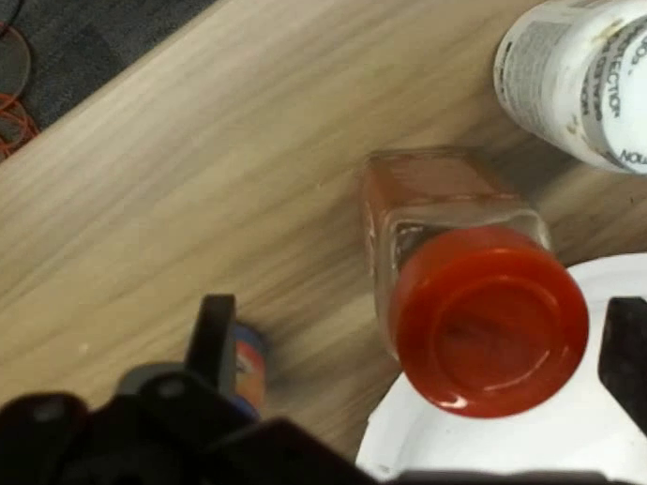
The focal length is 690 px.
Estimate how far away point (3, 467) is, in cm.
9.4
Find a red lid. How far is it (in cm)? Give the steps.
Position in the image: (487, 309)
Endpoints: (389, 321), (587, 321)
Apparent size = 587 - 389 = 198 px
Physical size ≈ 4.4 cm
Distance from the camera = focal length * physical size / apparent size = 690 * 4.4 / 198 = 15.3 cm
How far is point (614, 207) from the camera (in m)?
0.256
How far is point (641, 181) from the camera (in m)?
0.253
